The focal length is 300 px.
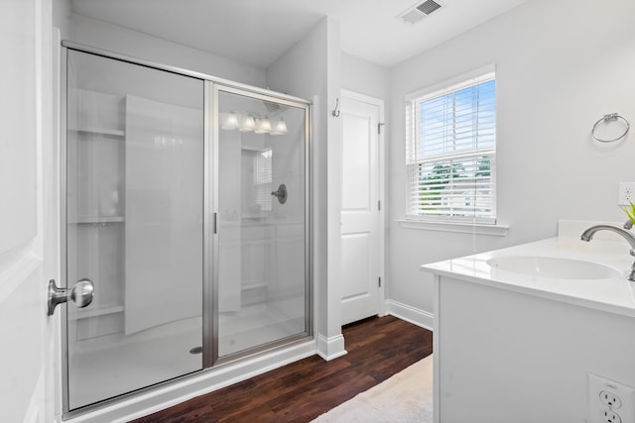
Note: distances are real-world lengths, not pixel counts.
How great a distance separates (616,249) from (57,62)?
311 centimetres

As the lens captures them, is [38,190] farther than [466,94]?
No

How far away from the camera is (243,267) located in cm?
224

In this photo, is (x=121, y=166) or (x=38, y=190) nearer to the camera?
(x=38, y=190)

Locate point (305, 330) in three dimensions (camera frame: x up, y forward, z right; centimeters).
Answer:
(-94, 237, -10)

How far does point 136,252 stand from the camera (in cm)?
204

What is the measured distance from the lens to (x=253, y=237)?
2.26 m

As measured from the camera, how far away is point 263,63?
10.00ft

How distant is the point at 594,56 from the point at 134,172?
2962 millimetres

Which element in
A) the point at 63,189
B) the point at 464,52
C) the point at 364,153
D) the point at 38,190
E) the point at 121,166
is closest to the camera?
the point at 38,190

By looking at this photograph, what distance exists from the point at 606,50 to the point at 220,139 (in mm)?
2445

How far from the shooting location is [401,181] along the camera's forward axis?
3059 millimetres

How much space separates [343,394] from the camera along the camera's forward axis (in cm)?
183

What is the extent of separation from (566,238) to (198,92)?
8.32ft

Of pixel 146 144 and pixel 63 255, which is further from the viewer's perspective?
pixel 146 144

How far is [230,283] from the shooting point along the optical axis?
2.16 m

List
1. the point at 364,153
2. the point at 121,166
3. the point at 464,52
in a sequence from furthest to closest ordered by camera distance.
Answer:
the point at 364,153, the point at 464,52, the point at 121,166

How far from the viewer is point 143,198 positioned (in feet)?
6.46

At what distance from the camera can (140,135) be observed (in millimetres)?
1952

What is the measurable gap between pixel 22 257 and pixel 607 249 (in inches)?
94.8

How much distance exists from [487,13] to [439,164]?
1.19 m

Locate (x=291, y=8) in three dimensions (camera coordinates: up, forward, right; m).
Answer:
(1.50, 2.20, -0.19)

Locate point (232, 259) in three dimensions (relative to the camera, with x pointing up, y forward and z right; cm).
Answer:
(-34, 215, -61)
